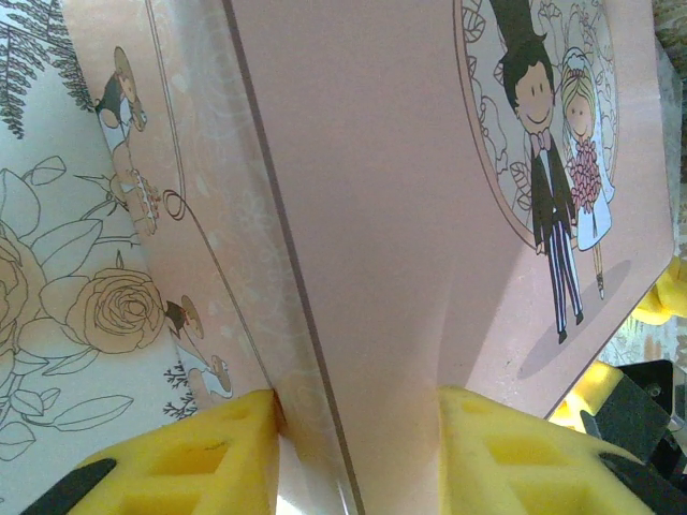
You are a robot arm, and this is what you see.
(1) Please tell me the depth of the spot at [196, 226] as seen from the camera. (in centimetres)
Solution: 9.2 cm
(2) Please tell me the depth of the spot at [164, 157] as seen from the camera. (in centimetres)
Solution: 9.5 cm
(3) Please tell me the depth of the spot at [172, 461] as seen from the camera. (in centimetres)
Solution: 7.0 cm
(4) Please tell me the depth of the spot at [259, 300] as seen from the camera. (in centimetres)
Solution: 8.0 cm
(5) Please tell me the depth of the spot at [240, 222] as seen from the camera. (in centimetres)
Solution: 7.6 cm
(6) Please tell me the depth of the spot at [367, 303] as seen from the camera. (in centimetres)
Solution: 8.2 cm
